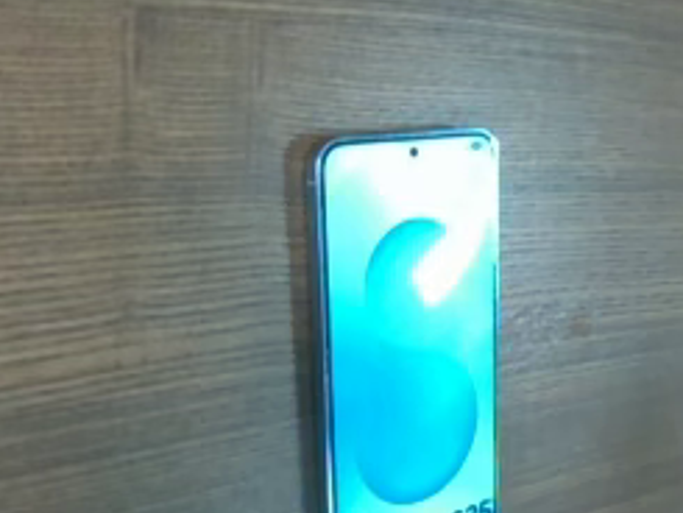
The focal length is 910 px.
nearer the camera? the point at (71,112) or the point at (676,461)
The point at (71,112)
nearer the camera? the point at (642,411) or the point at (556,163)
The point at (556,163)
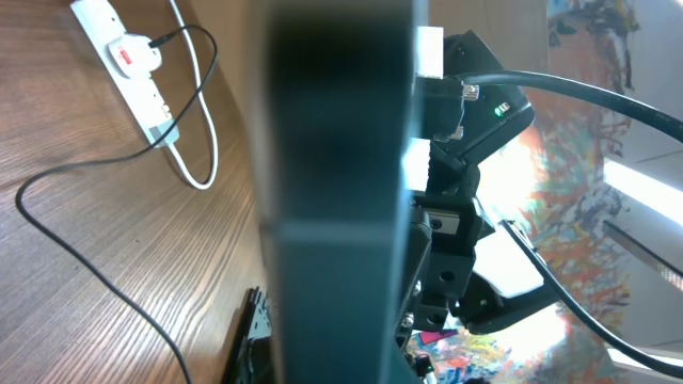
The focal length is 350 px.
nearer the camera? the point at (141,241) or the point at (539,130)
The point at (141,241)
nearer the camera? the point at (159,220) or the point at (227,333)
The point at (159,220)
